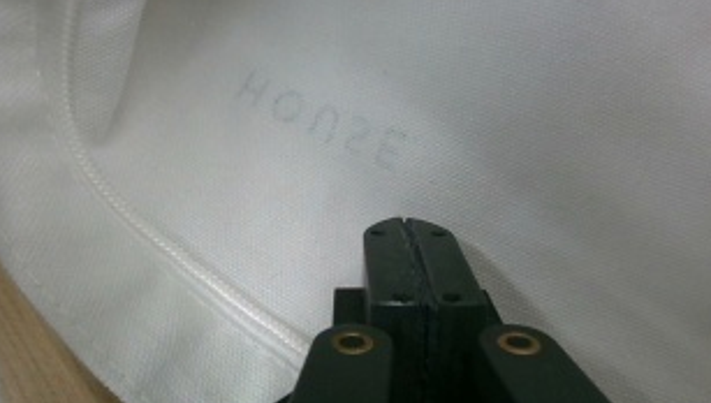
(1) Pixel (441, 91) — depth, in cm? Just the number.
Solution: 13.8
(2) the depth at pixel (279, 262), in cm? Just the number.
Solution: 14.1
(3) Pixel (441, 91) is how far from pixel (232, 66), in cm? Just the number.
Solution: 7.0
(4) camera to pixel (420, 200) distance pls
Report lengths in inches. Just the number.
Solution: 5.1
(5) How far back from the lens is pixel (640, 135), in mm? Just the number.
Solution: 120
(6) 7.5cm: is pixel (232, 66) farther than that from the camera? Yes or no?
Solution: Yes
